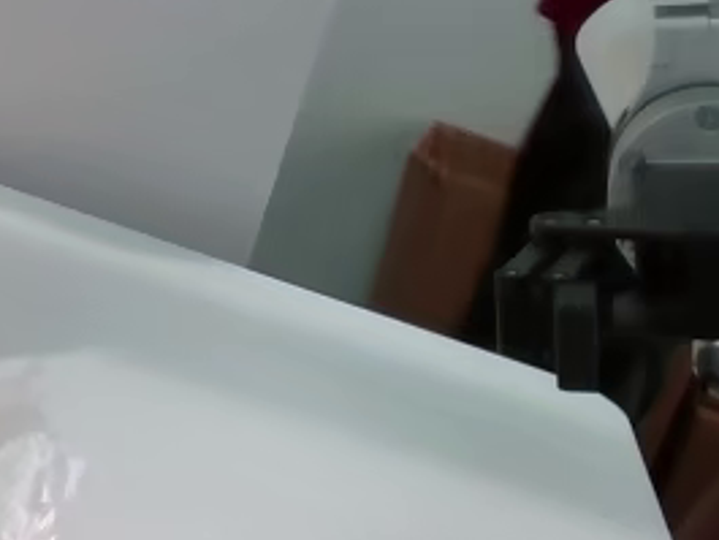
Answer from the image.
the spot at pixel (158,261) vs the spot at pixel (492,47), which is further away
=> The spot at pixel (492,47).
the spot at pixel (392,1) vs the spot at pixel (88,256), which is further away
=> The spot at pixel (392,1).
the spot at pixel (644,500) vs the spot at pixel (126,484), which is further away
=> The spot at pixel (644,500).
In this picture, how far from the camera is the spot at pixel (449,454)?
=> 71.4 centimetres.
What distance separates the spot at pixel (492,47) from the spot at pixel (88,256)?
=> 157.5 centimetres.
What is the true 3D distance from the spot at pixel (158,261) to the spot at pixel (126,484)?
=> 23.3 centimetres.
